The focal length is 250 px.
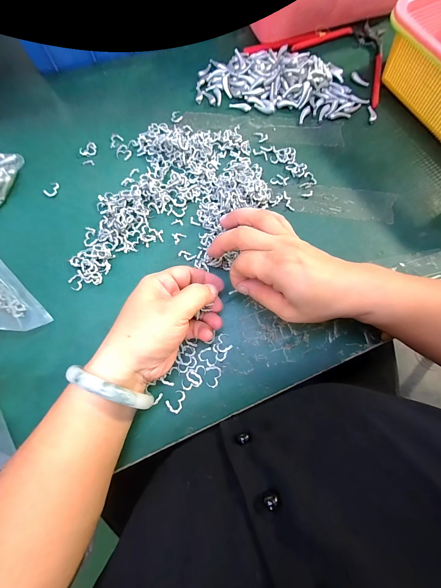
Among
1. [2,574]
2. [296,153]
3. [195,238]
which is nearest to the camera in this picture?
[2,574]

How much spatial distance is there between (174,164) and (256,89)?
6.29 inches

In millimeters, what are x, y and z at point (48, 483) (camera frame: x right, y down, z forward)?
(-112, 124, 162)

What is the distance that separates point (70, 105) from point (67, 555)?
1.597ft

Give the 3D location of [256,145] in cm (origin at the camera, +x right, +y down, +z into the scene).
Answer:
(4.8, -19.4, 32.5)

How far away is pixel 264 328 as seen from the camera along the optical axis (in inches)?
10.18

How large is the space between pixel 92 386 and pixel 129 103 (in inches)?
14.80

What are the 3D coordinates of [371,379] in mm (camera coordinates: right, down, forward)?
(278, 158, 457)

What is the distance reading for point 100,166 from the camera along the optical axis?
0.32 m

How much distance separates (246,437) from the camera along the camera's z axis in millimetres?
186

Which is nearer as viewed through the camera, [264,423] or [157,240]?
[264,423]

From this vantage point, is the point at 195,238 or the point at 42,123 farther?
the point at 42,123

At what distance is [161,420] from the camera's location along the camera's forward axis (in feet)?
0.76

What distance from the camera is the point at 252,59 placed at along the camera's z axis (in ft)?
1.15

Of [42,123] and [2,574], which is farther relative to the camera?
[42,123]

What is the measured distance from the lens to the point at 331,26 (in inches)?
14.63

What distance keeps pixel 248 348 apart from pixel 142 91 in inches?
15.11

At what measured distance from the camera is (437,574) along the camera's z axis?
11.2 cm

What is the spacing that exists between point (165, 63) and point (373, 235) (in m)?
0.39

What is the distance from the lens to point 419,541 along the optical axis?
0.396 ft

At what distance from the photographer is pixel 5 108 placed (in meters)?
0.34

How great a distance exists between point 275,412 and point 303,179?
269mm

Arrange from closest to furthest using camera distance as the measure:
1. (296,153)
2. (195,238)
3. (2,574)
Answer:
(2,574) < (195,238) < (296,153)
